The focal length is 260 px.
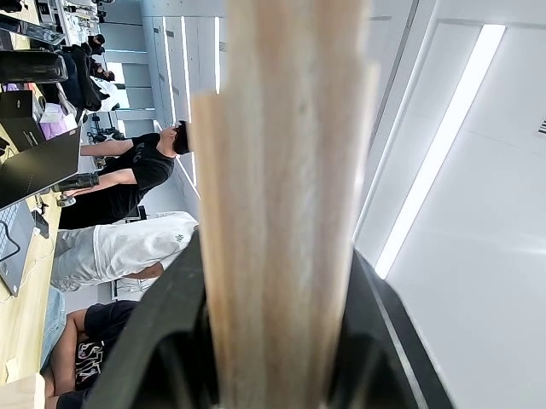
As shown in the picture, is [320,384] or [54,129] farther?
[54,129]

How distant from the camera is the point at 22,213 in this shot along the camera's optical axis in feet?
2.71

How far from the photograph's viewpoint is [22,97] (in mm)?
849

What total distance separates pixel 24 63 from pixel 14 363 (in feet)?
2.71

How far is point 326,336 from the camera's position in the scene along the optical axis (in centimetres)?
6.0

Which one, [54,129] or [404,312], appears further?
[54,129]

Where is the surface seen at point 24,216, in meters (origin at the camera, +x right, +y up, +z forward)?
(-0.805, -0.016, 0.837)

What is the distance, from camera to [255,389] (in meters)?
0.06

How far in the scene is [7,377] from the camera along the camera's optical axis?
22.04 inches

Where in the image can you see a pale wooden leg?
(281, 128)

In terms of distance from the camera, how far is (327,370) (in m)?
0.06

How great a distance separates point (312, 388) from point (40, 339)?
1.05 m

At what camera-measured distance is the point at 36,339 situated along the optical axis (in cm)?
74.5

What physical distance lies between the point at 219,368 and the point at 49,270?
4.017 feet

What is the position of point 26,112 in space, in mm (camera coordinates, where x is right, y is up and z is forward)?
(-804, 326, 838)

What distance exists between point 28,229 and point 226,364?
3.637ft

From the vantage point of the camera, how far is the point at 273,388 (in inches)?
2.49
